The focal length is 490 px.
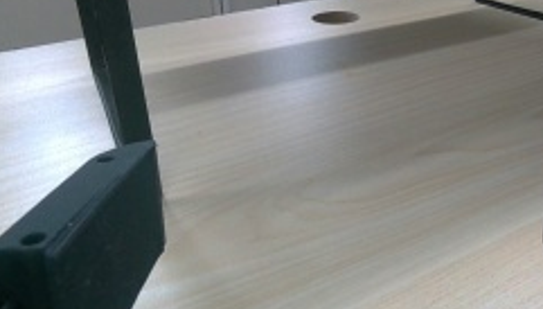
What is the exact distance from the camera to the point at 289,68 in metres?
0.46

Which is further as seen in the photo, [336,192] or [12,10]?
[12,10]

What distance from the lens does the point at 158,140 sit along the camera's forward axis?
0.35 meters

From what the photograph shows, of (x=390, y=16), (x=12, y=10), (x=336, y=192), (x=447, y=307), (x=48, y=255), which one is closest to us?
(x=48, y=255)

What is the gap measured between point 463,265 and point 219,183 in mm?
146

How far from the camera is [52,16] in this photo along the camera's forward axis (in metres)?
1.31

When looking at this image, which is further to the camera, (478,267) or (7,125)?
(7,125)

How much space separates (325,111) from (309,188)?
0.10 m

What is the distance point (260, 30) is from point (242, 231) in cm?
37.1

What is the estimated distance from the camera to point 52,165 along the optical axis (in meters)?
0.34

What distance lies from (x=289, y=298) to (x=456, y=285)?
7.3 cm

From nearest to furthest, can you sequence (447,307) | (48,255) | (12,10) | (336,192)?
(48,255) → (447,307) → (336,192) → (12,10)

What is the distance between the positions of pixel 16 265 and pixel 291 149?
0.864ft

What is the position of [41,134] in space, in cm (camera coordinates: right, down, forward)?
(-16.9, -1.6, 37.8)

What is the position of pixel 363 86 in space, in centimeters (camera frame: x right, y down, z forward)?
(7.9, -5.7, 40.8)

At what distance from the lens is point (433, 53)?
0.47 m

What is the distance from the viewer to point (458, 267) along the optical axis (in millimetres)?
221

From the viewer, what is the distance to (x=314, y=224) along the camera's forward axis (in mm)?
257

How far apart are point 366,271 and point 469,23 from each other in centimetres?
44.0

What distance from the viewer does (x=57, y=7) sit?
130.9 centimetres

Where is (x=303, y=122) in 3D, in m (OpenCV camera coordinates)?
(0.024, -0.023, 0.360)

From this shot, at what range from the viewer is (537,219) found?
243mm
